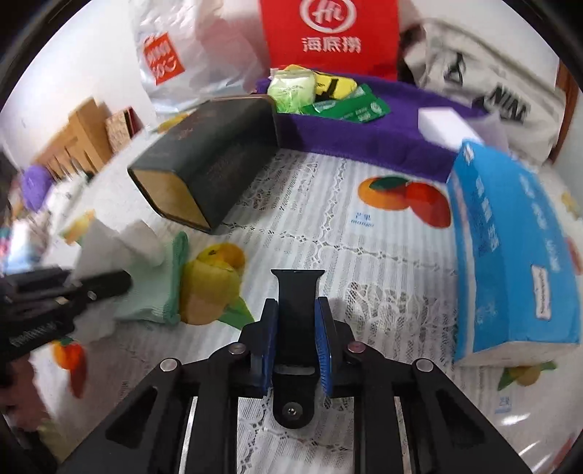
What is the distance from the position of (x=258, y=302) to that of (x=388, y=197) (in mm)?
128

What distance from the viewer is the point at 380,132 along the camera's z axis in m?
0.164

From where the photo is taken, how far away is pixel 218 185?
145mm

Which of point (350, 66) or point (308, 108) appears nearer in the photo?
point (308, 108)

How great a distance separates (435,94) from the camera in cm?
24.0

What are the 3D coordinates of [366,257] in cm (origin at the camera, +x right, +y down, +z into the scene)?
(4.5, 0.6, 14.0)

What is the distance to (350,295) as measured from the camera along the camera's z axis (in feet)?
0.418

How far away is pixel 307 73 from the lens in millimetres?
207

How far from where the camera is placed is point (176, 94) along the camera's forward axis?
0.299m

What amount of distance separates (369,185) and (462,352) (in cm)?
14.3

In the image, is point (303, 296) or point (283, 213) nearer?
point (303, 296)

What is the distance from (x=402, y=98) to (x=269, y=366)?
1.252ft

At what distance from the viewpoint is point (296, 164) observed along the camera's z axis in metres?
0.198

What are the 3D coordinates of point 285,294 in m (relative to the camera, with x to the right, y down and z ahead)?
(-0.006, 0.027, 0.130)

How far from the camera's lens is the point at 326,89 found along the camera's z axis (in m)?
0.250

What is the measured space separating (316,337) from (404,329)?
0.052 metres

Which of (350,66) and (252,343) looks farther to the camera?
(350,66)

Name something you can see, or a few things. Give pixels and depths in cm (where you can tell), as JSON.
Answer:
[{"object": "blue tissue pack", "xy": [510, 248]}, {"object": "purple towel", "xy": [364, 134], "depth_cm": 17.2}, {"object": "black watch strap", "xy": [297, 317], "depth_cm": 12.1}]
